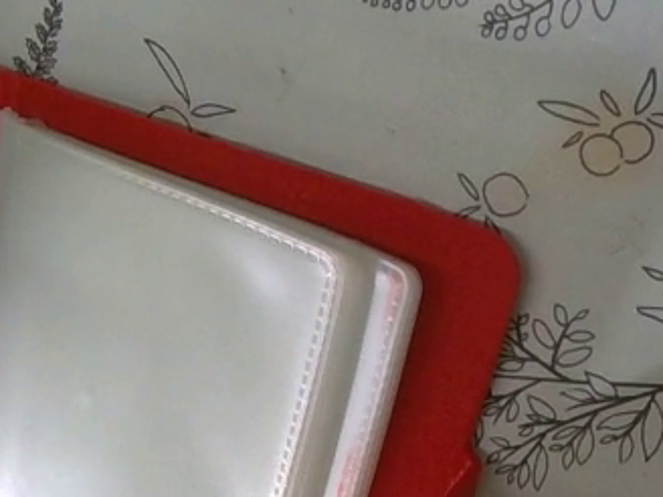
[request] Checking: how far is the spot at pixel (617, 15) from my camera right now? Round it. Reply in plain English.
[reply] Maybe 9 cm.
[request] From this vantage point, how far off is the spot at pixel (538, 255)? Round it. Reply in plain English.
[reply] Maybe 10 cm.
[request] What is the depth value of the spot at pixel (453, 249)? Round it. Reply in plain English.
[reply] That's 10 cm.
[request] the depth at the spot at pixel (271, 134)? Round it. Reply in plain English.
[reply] It's roughly 11 cm from the lens.
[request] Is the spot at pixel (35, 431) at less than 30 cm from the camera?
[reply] yes
